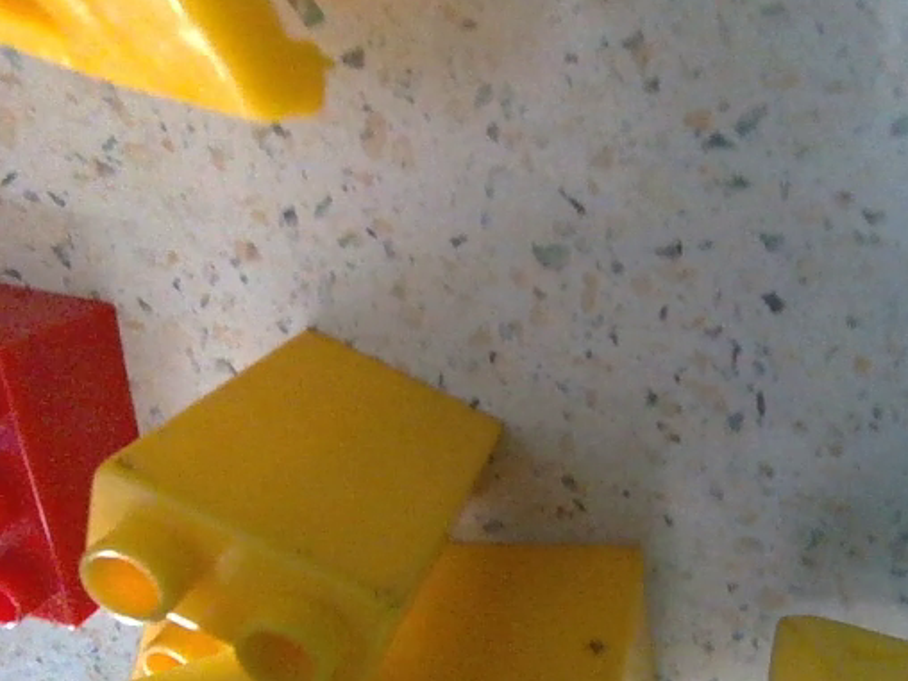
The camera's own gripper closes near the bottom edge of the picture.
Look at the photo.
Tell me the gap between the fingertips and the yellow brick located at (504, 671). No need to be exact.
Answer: Approx. 12 mm
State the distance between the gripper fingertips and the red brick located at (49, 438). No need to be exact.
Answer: Approx. 78 mm
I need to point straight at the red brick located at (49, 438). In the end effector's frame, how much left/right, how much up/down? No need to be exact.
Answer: Left: 73 mm, up: 23 mm
